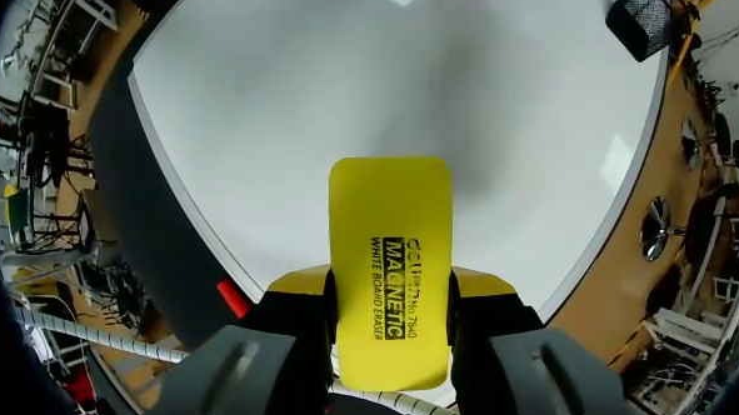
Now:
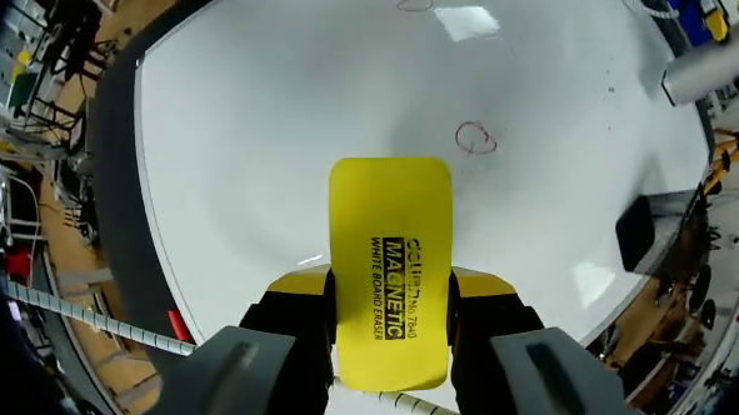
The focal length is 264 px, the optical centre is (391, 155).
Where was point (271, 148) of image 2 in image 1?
[288, 43]
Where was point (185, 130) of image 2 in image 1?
[196, 80]
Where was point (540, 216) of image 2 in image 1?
[539, 21]
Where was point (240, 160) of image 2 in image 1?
[261, 67]
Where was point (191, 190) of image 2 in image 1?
[215, 123]
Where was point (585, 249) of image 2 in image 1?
[592, 43]
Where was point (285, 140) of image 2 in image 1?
[299, 32]
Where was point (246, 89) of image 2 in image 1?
[249, 19]
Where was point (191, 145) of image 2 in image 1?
[206, 86]
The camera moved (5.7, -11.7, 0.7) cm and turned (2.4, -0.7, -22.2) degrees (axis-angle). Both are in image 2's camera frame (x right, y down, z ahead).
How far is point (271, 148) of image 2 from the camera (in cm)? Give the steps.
Match in image 1: (288, 43)
Lens distortion: too large to triangulate
Depth by eye ≈ 21.6 cm
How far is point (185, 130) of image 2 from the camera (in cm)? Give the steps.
Match in image 1: (196, 80)
Lens distortion: too large to triangulate
Depth by eye ≈ 21.8 cm
